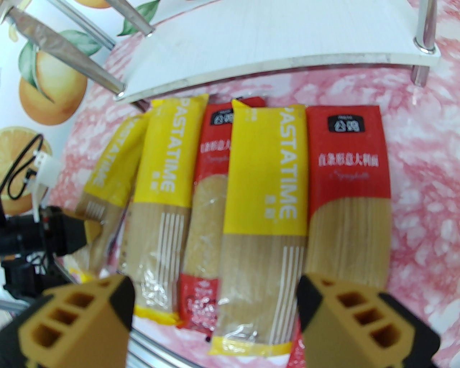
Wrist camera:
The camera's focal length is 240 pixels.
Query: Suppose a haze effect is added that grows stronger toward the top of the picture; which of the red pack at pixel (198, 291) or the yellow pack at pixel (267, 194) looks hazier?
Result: the yellow pack
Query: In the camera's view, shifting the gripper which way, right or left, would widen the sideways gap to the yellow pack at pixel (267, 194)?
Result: left
